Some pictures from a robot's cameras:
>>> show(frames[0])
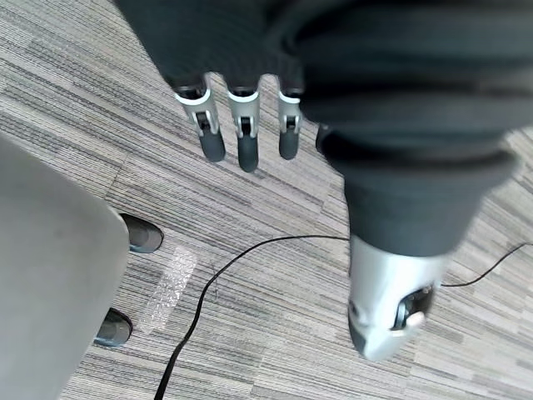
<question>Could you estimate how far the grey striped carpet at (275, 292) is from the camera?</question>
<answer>64.4 centimeters</answer>
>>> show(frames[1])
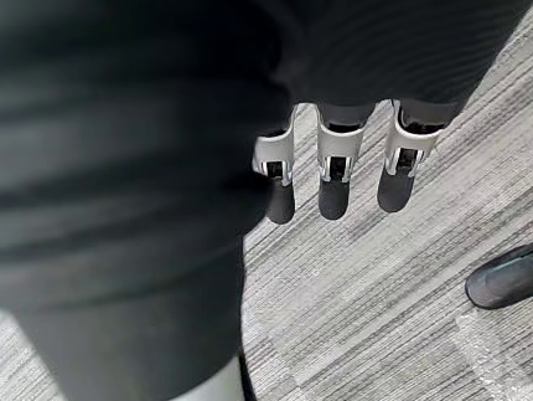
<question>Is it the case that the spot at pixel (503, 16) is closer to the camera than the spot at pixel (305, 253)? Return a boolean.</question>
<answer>True</answer>
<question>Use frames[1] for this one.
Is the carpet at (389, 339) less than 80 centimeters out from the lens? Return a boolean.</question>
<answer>True</answer>
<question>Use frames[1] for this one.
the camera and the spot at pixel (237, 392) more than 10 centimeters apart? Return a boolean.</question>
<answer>False</answer>
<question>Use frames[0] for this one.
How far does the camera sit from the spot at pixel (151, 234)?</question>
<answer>54.1 centimeters</answer>
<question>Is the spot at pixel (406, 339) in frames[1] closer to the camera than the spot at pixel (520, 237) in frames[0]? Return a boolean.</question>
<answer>True</answer>
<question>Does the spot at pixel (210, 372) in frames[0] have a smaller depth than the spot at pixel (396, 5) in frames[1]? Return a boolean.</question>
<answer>False</answer>
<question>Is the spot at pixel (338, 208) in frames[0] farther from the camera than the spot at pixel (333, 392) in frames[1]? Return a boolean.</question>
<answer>True</answer>
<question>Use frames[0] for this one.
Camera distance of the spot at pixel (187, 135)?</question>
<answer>58.0 centimeters</answer>
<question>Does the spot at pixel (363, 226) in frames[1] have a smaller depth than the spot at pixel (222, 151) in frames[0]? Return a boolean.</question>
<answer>False</answer>
